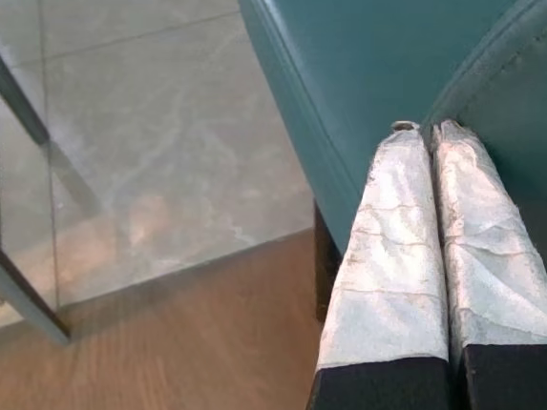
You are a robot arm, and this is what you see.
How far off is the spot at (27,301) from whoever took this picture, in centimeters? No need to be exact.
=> 87cm
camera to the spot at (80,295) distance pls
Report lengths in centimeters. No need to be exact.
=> 101cm
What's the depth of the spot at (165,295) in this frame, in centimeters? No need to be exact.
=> 99cm
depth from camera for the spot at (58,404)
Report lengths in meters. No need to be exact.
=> 0.91m
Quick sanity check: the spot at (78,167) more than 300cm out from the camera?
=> no
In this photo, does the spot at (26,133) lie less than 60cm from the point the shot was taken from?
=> no
